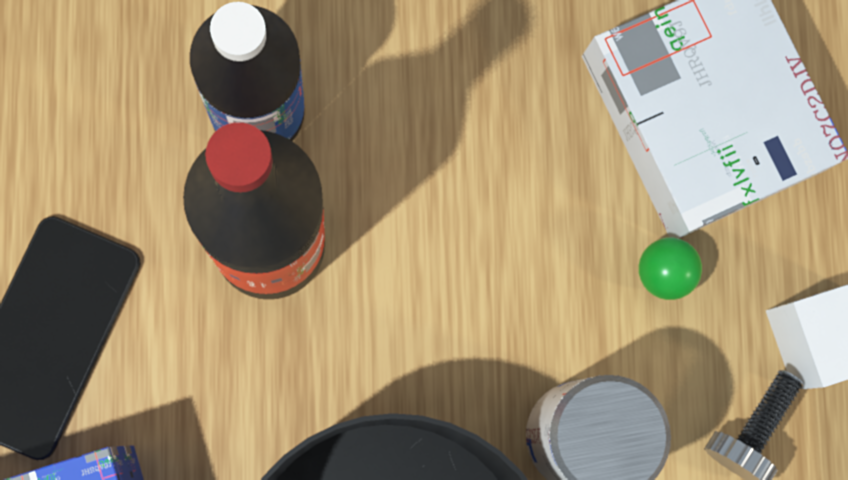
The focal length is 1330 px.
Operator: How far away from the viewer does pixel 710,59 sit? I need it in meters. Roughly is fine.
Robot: about 0.90 metres
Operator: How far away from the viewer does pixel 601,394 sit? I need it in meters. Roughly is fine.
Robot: about 0.80 metres
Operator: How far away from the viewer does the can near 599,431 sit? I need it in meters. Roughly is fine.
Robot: about 0.80 metres
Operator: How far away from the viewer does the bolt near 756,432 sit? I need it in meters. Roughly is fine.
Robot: about 0.89 metres
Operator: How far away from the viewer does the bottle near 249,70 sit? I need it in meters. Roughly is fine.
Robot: about 0.76 metres
